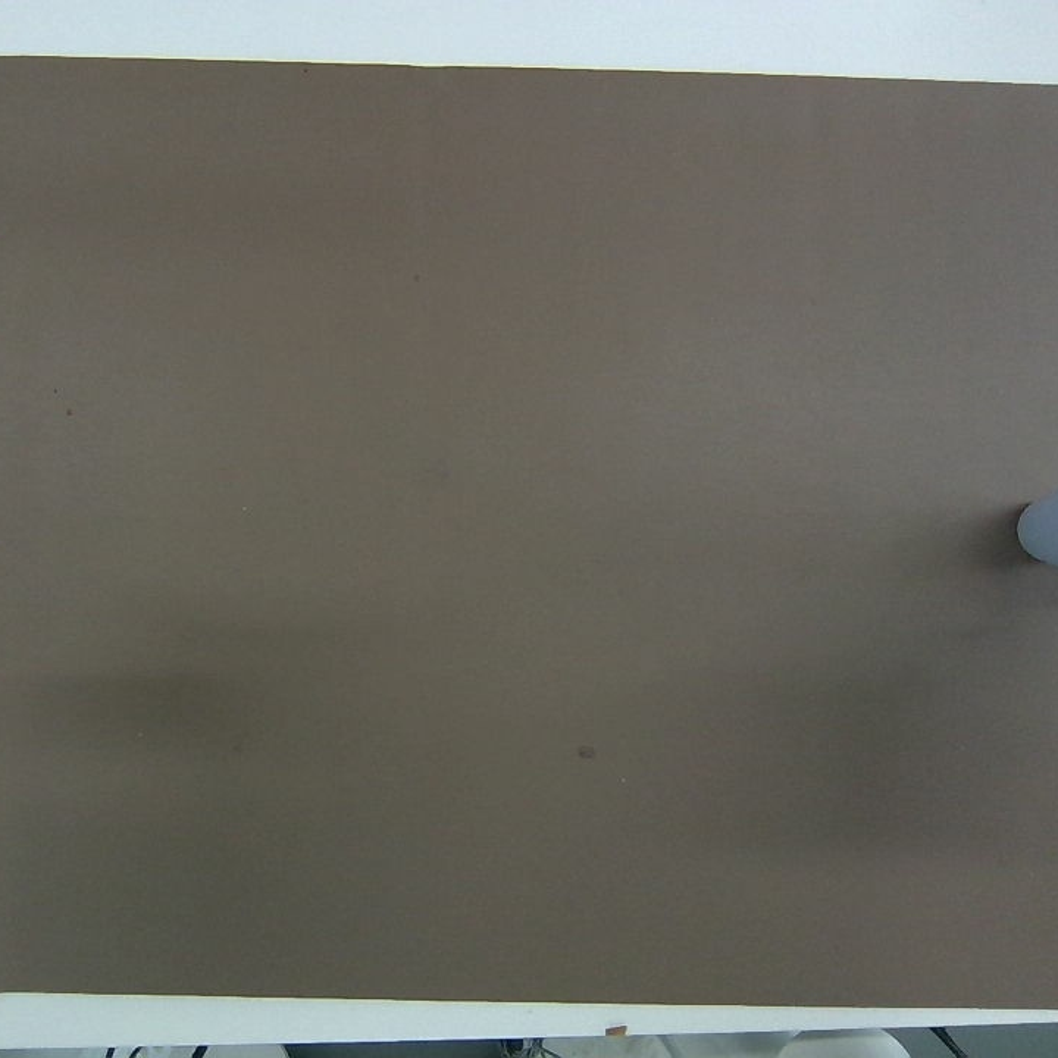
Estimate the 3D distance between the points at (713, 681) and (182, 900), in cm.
47.6
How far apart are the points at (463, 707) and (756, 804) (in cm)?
25.8
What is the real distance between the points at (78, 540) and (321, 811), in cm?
30.7
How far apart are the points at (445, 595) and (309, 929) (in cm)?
29.5
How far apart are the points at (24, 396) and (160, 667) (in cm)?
26.1
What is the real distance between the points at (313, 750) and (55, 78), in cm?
62.7
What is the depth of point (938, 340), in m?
0.871
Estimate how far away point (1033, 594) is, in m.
0.847
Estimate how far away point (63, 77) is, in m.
0.881
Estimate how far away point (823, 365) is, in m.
0.869
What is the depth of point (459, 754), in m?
0.838
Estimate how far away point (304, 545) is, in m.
0.848
